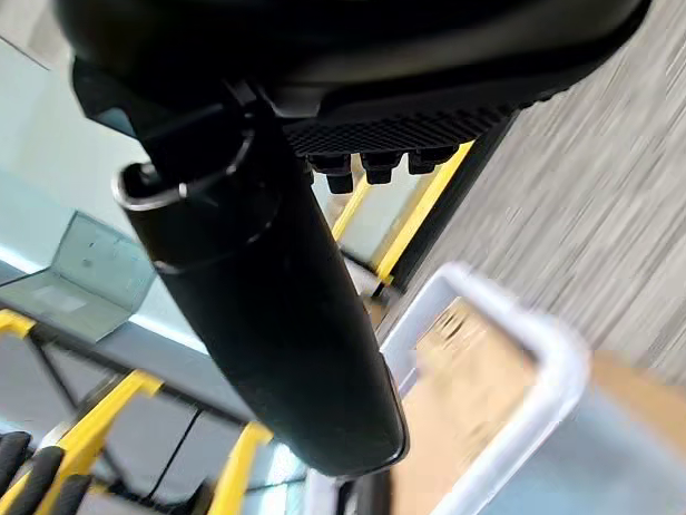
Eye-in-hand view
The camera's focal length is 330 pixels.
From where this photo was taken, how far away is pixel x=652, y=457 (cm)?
It's roughly 31.7 cm from the lens.
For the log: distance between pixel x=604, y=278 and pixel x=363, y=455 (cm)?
About 100.4 cm, straight-line.
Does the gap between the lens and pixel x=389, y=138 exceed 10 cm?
No.
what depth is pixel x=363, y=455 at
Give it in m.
Around 0.081 m.
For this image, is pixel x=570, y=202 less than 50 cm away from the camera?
No.
